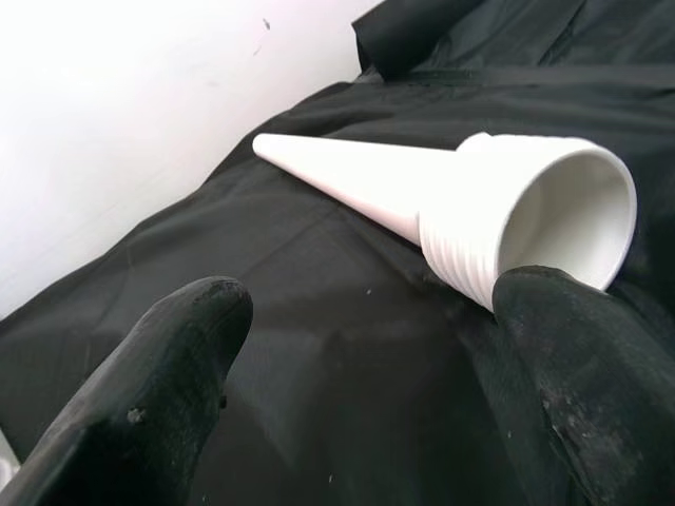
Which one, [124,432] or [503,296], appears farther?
[503,296]

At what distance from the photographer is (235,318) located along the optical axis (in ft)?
0.30

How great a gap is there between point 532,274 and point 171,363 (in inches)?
2.86

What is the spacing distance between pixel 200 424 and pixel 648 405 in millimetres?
68

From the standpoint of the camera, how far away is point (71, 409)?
0.06 metres

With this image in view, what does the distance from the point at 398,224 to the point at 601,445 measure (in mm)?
101

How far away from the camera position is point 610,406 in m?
0.06

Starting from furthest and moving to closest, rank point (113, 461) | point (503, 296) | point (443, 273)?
point (443, 273)
point (503, 296)
point (113, 461)

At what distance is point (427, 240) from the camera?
0.14 meters

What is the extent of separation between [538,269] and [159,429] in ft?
0.26

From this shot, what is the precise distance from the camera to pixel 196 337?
2.91 inches

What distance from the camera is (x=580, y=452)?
6.8 centimetres

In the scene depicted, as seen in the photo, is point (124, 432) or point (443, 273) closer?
point (124, 432)

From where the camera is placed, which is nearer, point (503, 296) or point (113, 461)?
point (113, 461)

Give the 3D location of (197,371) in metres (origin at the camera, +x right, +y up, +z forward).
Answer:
(-0.024, -0.021, 0.072)

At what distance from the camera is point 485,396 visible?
12.8 cm

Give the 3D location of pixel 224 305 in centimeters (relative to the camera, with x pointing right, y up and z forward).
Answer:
(-2.3, -1.2, 8.7)

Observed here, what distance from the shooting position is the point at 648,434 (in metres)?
0.06

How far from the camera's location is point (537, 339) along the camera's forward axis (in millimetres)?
83

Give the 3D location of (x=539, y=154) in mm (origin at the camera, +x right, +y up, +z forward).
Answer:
(53, 24, 112)

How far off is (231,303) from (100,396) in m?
0.04

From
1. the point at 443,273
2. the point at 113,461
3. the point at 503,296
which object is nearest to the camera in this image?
the point at 113,461
